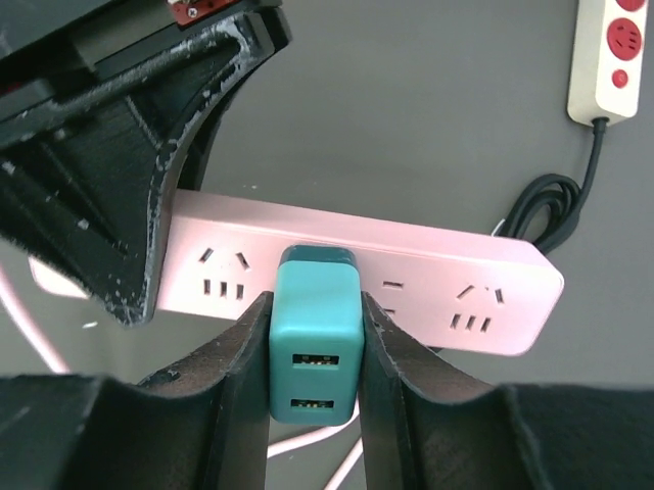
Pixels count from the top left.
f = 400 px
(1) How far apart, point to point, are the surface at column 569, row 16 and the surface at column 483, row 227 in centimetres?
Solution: 21.6 cm
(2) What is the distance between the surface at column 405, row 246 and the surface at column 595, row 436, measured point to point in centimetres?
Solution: 12.3 cm
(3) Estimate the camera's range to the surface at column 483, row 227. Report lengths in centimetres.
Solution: 33.8 cm
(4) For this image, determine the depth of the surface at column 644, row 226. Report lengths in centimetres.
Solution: 38.4 cm
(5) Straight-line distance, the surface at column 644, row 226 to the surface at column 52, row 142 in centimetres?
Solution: 47.2 cm
